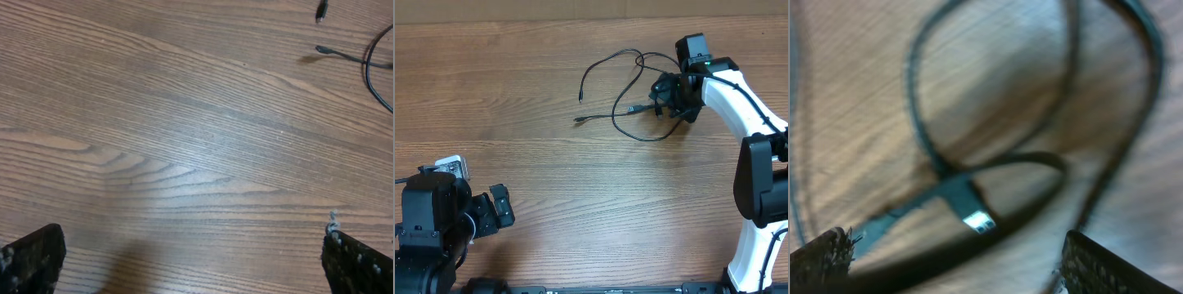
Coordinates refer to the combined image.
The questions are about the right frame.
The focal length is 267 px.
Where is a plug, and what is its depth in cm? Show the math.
Pixel: (974, 216)
Opposite edges: (951, 181), (987, 231)
Span in the image = √((987 − 951)² + (231 − 181)²) = 62 px
Real span ≈ 3.4 cm
Depth = focal length × real span / span in the image = 267 × 3.4 / 62 = 14.6 cm
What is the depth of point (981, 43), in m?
0.121
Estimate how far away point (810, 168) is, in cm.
17.2
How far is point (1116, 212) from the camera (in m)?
0.124
